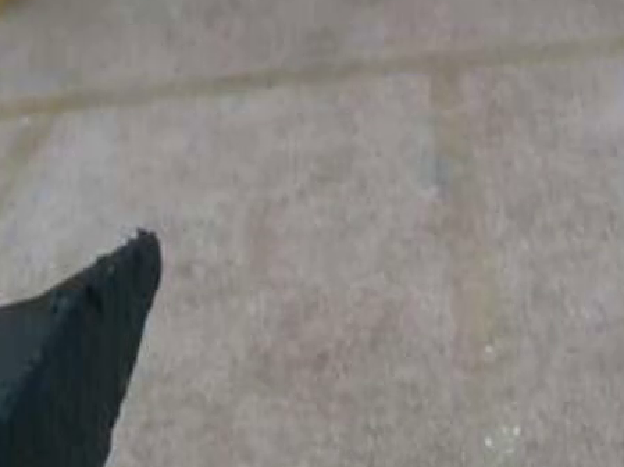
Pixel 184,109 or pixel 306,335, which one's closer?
pixel 306,335
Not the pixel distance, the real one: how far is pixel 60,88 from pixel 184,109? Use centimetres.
21.9
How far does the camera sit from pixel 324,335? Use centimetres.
58.7
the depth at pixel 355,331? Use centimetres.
58.4
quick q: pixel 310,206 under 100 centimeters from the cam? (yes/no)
yes
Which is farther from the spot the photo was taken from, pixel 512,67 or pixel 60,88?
pixel 60,88
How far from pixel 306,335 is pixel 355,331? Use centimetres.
4.3
